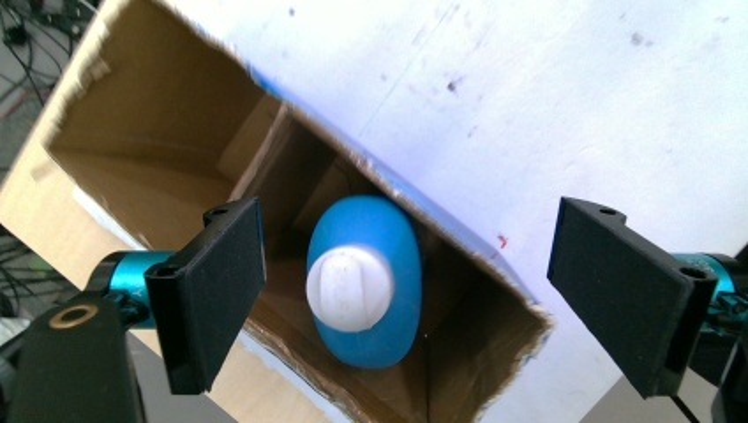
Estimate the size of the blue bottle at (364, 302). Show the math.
Actual size ≈ 7.8 cm
Endpoints: (364, 196), (364, 365)
Apparent size = 365 - 196 = 169 px
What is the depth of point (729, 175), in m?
0.294
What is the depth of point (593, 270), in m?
0.089
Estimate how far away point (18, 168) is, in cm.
41.0
